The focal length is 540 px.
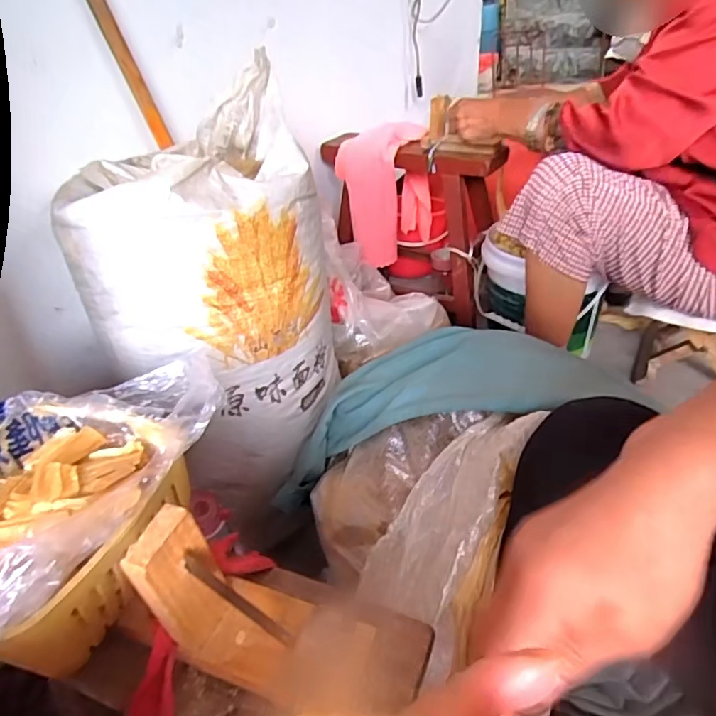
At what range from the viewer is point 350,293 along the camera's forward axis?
3.054 ft

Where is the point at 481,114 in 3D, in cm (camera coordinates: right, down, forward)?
(21.4, -42.2, 93.5)

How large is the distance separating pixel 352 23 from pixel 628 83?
107.6 cm

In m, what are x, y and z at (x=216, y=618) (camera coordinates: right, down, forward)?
(-0.097, 0.178, 0.369)

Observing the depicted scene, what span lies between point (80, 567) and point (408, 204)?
1.161 meters

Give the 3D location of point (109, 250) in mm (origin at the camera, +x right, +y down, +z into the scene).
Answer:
(-259, -112, 562)

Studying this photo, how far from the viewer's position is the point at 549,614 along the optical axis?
0.755ft

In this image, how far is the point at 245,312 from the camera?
623 mm

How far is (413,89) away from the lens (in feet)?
5.379

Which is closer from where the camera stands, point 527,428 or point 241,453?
point 527,428

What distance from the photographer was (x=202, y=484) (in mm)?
683

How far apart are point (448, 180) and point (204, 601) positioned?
3.079 feet

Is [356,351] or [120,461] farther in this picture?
[356,351]

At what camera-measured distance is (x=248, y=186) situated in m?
0.600

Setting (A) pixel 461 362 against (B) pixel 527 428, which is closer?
(B) pixel 527 428

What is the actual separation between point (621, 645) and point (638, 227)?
75.3cm

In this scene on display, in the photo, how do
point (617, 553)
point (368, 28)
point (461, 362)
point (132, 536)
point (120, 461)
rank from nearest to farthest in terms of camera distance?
point (617, 553)
point (132, 536)
point (120, 461)
point (461, 362)
point (368, 28)

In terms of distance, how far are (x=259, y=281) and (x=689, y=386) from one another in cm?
88.8

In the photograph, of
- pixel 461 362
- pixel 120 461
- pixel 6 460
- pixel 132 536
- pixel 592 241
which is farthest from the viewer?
pixel 592 241

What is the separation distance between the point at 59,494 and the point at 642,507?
36.2 centimetres

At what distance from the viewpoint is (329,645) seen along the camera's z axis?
354mm

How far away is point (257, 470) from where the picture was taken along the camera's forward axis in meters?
0.721

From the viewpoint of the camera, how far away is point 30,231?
0.718m
